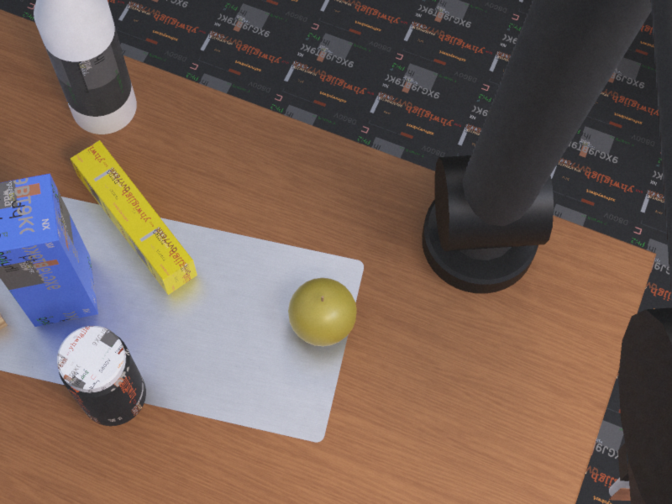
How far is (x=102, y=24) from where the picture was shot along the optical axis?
1.086m

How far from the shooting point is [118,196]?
116.7cm

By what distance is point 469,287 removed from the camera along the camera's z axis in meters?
1.160

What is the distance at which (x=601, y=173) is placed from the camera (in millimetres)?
2055

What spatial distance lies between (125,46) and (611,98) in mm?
975

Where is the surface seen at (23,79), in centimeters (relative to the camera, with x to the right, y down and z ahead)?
(-37.2, -20.6, 127.7)

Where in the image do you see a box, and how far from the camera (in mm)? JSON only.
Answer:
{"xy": [44, 253], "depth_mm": 997}

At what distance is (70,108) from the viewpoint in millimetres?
1226

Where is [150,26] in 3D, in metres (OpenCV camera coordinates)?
(-0.376, -0.458, 2.174)

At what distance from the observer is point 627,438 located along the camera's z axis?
1.730 feet

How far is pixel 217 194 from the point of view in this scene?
4.001 ft

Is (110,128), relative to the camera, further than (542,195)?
Yes

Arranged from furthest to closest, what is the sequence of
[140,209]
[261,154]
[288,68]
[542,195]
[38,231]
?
[288,68], [261,154], [140,209], [542,195], [38,231]

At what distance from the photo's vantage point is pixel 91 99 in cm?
117.9

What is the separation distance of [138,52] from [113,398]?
1.259m

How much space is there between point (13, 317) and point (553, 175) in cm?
119.7

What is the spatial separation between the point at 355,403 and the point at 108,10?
480mm

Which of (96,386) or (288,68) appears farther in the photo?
(288,68)
